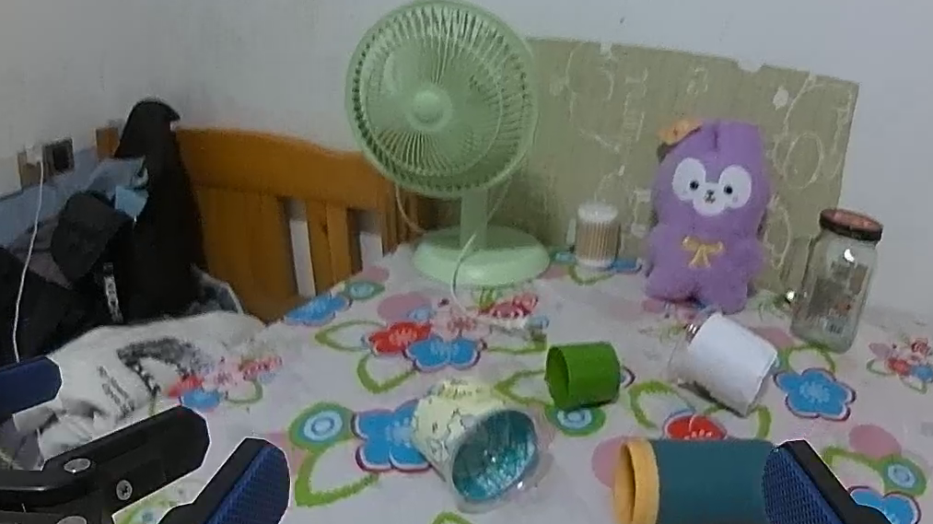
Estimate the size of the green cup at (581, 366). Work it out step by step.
Real size ≈ 5.0 cm
Edges: (579, 344), (587, 406)
Size in pixels = sqrt((587 - 579)^2 + (406 - 344)^2) = 63 px
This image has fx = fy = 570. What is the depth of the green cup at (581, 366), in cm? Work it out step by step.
Depth = focal length * real size / size in pixels = 570 * 5.0 / 63 = 45.2 cm
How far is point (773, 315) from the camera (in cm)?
62.5
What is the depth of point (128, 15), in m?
0.950
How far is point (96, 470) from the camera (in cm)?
9.6
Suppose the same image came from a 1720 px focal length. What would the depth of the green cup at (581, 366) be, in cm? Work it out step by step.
Depth = focal length * real size / size in pixels = 1720 * 5.0 / 63 = 136.5 cm
